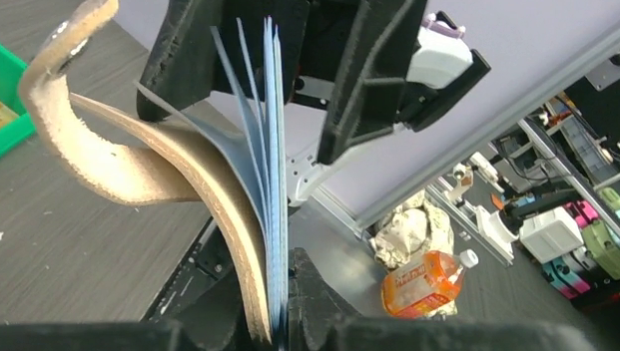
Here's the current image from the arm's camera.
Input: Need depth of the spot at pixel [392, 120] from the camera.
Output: It's about 0.209m away.
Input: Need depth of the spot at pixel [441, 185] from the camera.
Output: It's about 1.459m away.
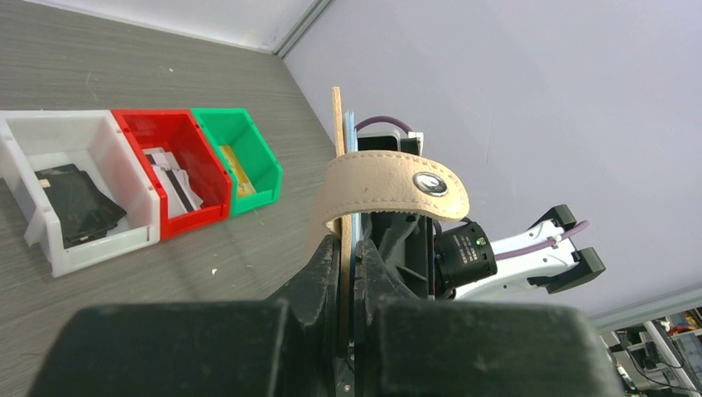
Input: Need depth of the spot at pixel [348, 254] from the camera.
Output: It's about 0.118m away.
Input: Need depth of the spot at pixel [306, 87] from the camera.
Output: It's about 1.040m away.
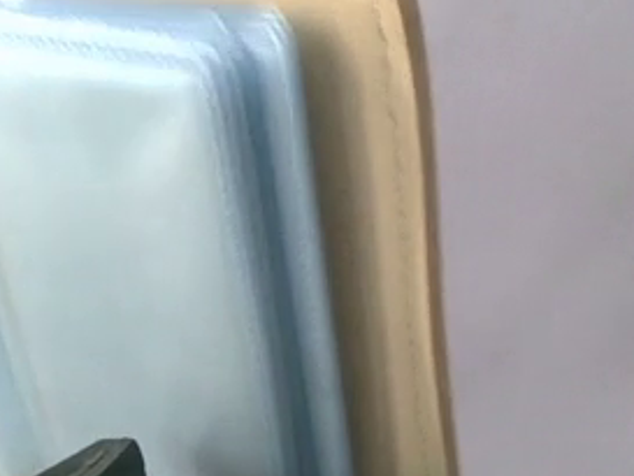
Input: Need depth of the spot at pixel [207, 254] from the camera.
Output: It's about 0.126m away.
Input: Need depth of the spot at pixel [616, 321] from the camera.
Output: It's about 0.702m away.
